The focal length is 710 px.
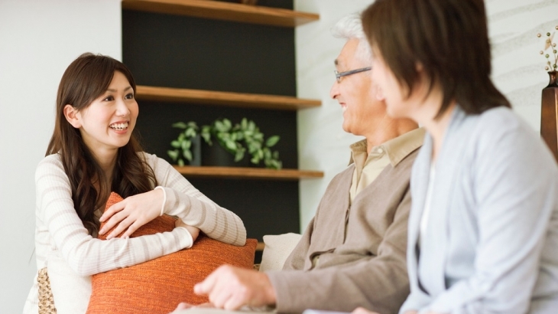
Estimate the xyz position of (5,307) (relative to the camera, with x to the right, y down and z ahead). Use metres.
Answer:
(-1.32, 0.72, 3.41)

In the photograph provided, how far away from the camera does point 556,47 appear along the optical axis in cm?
274

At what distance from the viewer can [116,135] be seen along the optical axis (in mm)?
2533

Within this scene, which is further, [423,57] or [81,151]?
[81,151]

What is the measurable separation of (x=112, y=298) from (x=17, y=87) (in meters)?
2.04

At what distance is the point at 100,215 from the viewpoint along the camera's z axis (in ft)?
7.83

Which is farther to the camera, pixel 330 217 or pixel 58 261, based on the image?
pixel 58 261

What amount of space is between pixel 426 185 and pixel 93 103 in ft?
5.07

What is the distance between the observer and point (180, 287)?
79.0 inches

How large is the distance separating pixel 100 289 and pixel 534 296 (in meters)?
1.28

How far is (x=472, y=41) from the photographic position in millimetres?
1199

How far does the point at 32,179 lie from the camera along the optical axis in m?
3.60

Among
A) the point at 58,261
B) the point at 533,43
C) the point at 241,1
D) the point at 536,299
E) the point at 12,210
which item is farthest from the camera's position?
the point at 241,1

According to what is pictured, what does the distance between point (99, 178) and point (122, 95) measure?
0.31 metres

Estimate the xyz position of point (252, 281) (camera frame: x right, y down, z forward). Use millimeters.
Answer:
(-49, 230, 1313)

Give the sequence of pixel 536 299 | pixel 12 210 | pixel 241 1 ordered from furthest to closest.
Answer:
pixel 241 1
pixel 12 210
pixel 536 299

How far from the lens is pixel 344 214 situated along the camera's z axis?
1776mm

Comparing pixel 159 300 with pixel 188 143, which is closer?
pixel 159 300

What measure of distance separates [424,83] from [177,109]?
129 inches

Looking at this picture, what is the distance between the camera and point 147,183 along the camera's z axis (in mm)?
2562

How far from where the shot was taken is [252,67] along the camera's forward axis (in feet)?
15.1

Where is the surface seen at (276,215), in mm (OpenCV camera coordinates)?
(-17, 378, 4582)

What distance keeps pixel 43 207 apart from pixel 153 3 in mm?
2126
